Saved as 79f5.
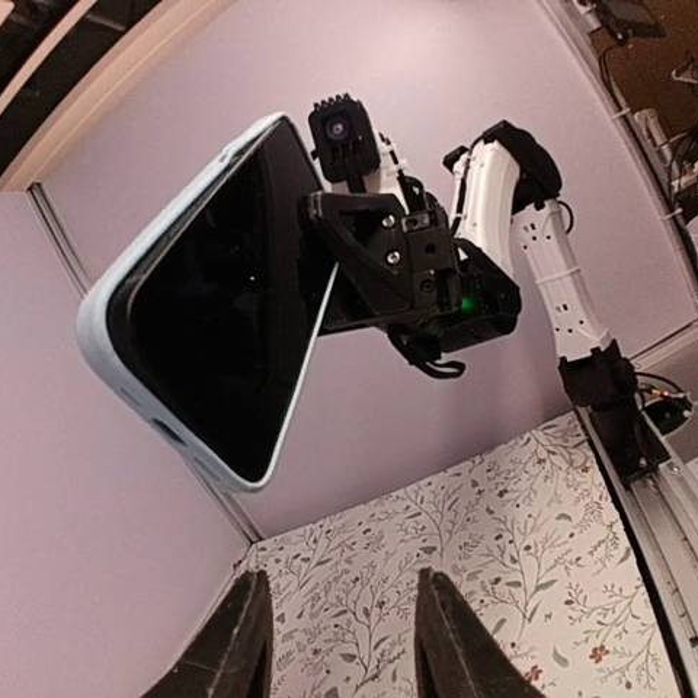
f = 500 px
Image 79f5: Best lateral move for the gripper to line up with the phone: left.
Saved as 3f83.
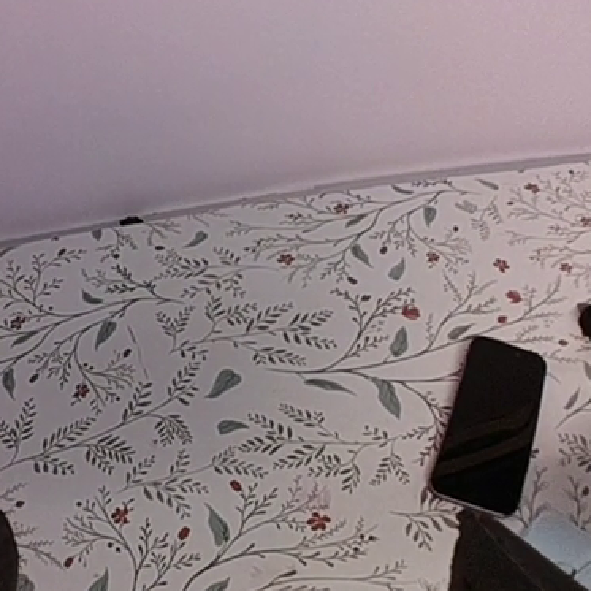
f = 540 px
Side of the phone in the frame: right.
